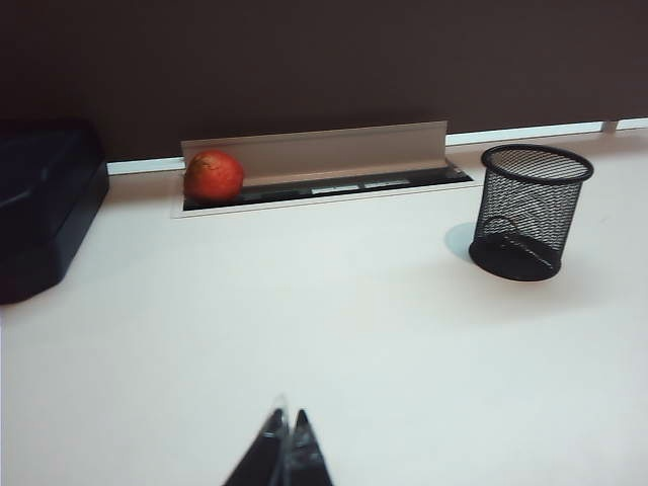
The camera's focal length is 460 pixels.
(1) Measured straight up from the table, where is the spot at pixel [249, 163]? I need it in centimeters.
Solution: 1.9 centimeters
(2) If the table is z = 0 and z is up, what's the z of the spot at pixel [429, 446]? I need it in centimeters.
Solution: 0.0 centimeters
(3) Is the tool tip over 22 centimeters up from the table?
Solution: no
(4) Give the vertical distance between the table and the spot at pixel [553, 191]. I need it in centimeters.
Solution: 8.7 centimeters
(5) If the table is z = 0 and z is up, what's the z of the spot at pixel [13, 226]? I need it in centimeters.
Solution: 7.0 centimeters
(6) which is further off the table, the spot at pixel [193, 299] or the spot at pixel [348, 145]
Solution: the spot at pixel [348, 145]
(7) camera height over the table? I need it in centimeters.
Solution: 24.2 centimeters
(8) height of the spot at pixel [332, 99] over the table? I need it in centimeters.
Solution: 8.8 centimeters
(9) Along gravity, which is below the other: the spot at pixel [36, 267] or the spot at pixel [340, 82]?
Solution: the spot at pixel [36, 267]
